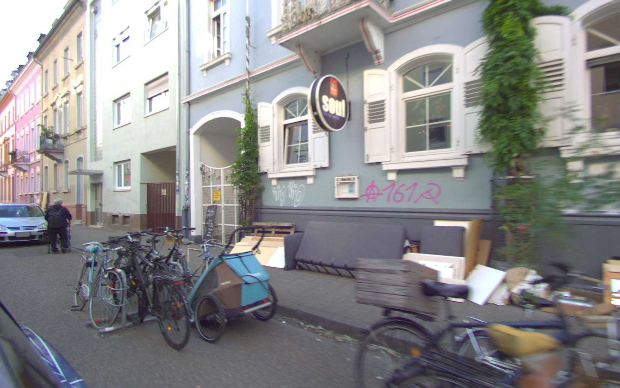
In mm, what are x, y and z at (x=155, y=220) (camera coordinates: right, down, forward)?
(-5847, 1034, 12564)

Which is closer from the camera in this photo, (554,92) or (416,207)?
(554,92)

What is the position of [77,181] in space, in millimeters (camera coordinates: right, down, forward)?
(-12906, -625, 18225)

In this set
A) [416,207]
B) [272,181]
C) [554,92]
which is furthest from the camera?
[272,181]

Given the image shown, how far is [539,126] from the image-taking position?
425 cm

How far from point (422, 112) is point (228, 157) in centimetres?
742

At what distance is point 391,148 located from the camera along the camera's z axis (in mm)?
5832

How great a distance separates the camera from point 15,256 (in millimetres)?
9185

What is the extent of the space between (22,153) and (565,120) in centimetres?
3810

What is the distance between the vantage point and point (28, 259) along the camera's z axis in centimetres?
862

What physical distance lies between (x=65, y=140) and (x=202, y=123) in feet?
50.0

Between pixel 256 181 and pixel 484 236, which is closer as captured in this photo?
pixel 484 236

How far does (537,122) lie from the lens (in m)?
4.20

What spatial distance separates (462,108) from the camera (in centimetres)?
506

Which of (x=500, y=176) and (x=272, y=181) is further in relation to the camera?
(x=272, y=181)

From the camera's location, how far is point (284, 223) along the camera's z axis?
7.39m

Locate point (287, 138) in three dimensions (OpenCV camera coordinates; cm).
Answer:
(-44, -130, 795)

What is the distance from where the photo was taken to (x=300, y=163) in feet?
24.9

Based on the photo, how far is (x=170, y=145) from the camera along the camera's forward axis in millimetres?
11223

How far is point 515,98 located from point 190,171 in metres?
8.82

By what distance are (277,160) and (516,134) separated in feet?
16.3

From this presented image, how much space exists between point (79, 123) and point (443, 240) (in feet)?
67.3

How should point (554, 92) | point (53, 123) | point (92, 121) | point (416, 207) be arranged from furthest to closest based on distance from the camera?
point (53, 123) → point (92, 121) → point (416, 207) → point (554, 92)
